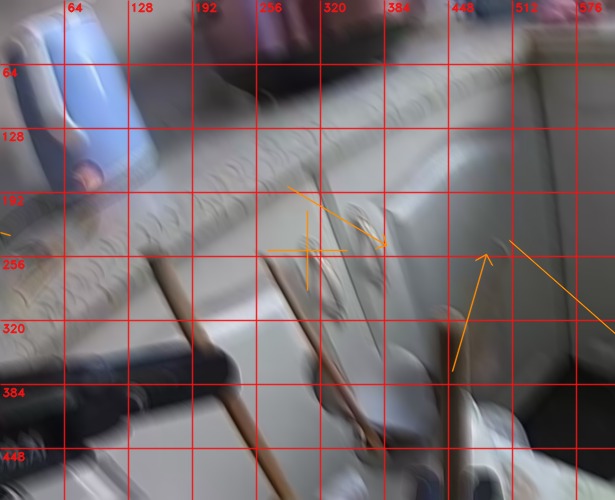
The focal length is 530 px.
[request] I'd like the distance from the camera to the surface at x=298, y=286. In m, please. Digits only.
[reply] 0.592
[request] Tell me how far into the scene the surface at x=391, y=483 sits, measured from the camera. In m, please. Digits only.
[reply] 0.309
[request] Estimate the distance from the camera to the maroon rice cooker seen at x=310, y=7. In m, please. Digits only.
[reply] 0.612
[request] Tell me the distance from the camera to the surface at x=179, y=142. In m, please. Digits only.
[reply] 0.752
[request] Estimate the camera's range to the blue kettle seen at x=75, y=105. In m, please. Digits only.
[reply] 0.588
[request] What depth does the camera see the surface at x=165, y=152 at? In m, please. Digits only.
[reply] 0.722
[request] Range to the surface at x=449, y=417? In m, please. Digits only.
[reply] 0.093
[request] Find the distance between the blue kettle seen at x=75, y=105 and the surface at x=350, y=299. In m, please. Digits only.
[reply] 0.424
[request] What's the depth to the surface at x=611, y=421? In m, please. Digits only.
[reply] 0.895
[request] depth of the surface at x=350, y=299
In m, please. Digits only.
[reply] 0.638
